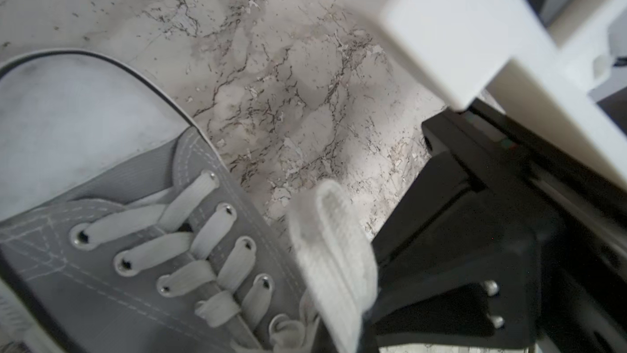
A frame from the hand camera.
> I'm trying to aim at the grey sneaker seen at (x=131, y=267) — tell me the sideways and up/down shift. Give it in inches. Return JSON. Use signs: + is left and down.
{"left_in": 3.1, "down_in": -0.1}
> Distance of the grey sneaker from the lens? Give it in inches. Return JSON.
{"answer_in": 4.3}
